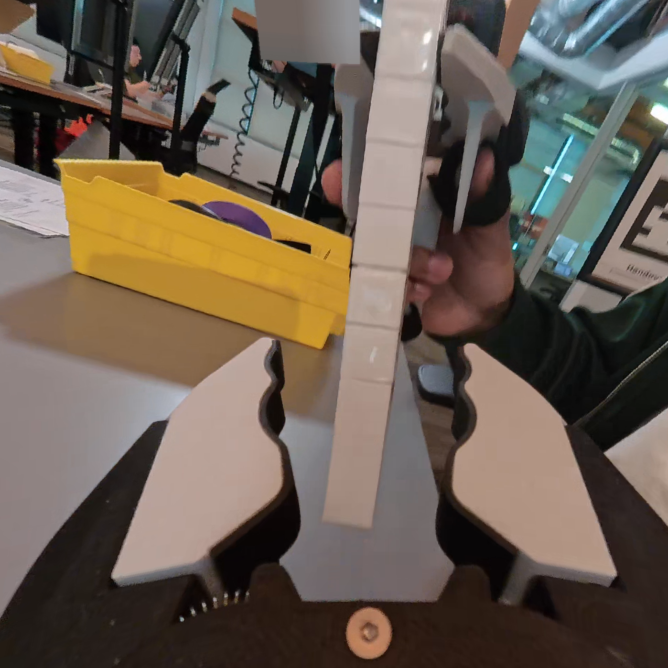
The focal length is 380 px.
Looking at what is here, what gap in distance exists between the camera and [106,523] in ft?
0.229

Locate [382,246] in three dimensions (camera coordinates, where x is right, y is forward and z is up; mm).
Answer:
(17, 131, 28)

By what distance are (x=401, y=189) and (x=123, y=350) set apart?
287 millimetres

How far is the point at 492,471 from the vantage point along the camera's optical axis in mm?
72

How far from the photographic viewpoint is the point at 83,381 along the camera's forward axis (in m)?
0.285

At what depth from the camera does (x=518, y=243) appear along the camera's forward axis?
14.945ft

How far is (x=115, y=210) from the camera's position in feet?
1.292

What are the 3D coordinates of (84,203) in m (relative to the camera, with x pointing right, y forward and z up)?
(-0.224, 0.394, 0.115)

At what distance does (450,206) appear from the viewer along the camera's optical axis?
0.607 ft

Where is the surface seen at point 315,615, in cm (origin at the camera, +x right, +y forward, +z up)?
(-0.2, 4.9, -3.8)

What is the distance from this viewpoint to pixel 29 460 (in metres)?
0.216

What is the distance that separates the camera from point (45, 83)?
8.397ft

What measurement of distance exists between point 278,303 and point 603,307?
2.927m

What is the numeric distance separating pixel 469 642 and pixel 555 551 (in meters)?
0.023

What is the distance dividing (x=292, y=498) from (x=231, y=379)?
0.142ft

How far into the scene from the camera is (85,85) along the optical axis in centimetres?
370.4

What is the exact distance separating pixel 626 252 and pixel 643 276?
0.064m
